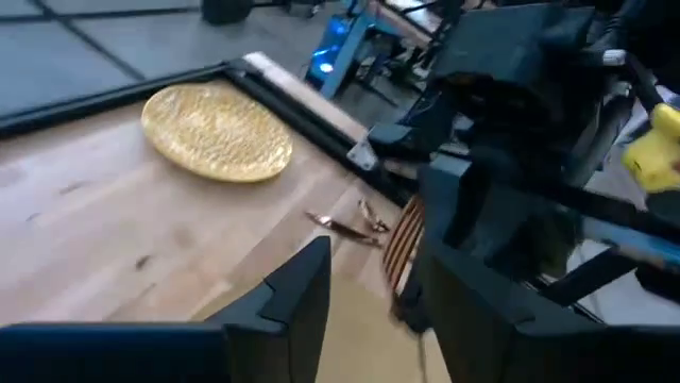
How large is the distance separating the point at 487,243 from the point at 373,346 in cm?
28.7

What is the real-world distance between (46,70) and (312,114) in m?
1.674

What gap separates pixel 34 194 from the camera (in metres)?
0.339

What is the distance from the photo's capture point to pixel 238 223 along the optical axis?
432 millimetres

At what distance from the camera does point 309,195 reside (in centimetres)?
53.5

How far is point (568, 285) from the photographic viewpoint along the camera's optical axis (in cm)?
60.1

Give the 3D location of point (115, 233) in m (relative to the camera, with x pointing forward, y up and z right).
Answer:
(0.349, -0.039, -0.233)

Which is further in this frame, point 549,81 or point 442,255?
point 549,81

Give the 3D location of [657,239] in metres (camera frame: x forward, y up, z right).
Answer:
(0.142, -0.019, 0.131)

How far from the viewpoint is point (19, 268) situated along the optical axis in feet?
0.948

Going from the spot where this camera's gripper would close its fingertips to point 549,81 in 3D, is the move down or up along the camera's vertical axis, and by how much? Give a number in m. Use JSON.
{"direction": "up", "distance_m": 0.066}

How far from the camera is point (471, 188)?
6.85 inches

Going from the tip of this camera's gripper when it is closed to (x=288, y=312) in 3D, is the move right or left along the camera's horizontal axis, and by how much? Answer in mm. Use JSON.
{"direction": "left", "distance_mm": 20}

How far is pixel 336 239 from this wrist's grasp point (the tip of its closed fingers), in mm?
388

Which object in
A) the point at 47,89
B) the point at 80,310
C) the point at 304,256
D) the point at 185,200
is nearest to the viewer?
the point at 304,256

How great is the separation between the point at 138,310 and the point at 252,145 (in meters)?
0.303

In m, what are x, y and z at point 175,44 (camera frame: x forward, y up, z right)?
(2.301, 1.015, -1.124)

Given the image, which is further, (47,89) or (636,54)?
(47,89)

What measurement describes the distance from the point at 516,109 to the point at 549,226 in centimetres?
5.7

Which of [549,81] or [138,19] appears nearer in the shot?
[549,81]

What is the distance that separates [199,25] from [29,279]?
2861mm

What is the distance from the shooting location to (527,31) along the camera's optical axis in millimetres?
136

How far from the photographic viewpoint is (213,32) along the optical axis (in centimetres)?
267.2

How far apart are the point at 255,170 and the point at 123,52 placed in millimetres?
2042

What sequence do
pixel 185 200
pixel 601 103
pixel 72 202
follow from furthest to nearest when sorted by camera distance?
pixel 185 200 > pixel 72 202 > pixel 601 103

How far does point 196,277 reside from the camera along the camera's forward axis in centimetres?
35.7

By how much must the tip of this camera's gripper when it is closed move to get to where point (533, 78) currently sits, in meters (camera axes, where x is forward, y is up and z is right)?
(0.028, 0.066, 0.067)
